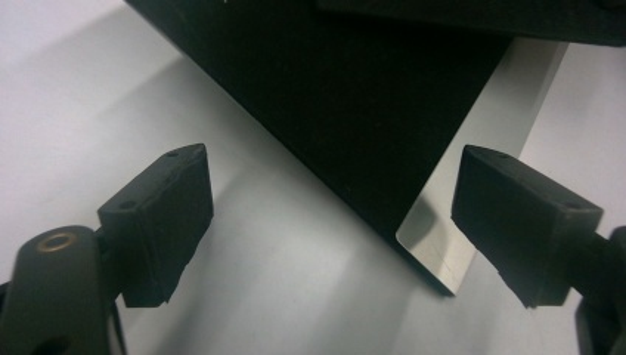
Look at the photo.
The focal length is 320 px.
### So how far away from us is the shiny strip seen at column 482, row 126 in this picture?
around 0.142 m

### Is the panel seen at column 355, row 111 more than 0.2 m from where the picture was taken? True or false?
false

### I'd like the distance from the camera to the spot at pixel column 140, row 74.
around 0.121 m

